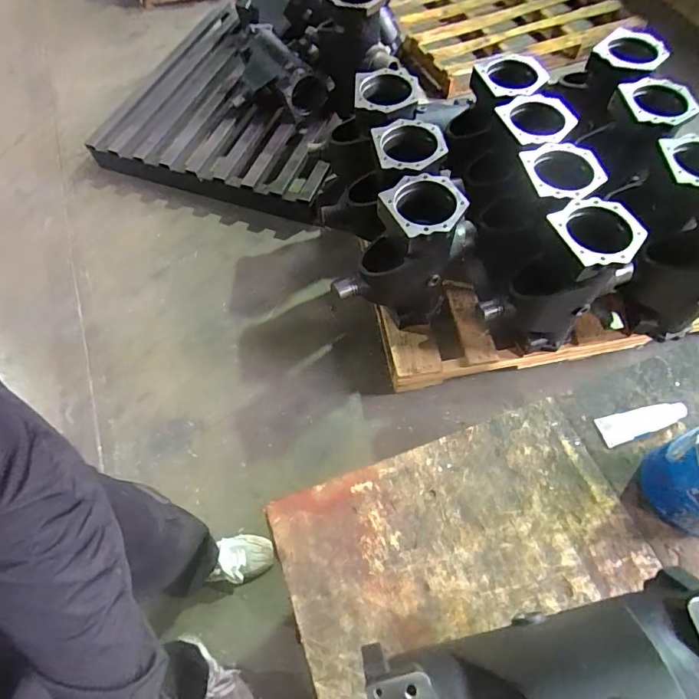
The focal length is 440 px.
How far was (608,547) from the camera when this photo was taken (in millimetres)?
723

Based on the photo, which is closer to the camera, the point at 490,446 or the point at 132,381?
the point at 490,446

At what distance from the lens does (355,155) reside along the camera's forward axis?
54.78 inches

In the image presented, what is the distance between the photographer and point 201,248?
66.70 inches

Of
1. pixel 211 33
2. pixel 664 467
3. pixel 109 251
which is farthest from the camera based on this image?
pixel 211 33

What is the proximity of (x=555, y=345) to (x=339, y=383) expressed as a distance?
0.644m

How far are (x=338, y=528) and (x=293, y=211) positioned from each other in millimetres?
1268

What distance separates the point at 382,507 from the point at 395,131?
0.912 meters

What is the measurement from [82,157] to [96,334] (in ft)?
3.155

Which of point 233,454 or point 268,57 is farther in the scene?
point 268,57

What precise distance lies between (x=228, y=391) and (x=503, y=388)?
2.854 feet

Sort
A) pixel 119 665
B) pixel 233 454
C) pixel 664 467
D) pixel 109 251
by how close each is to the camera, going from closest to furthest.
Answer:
1. pixel 119 665
2. pixel 664 467
3. pixel 233 454
4. pixel 109 251

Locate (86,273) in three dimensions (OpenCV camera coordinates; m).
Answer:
(-0.980, -0.285, 1.661)

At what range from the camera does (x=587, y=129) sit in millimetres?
1284

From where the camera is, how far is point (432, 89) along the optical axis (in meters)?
1.826

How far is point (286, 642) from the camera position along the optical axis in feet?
3.629

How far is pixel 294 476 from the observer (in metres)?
1.311

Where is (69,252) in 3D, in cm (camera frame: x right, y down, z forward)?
(-106.3, -36.8, 168.9)

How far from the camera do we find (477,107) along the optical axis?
1219 mm

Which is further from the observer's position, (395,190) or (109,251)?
(109,251)

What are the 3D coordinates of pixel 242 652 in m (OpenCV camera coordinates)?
(-0.266, 0.753, 1.105)

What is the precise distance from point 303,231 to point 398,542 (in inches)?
49.44

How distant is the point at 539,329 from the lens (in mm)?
1173
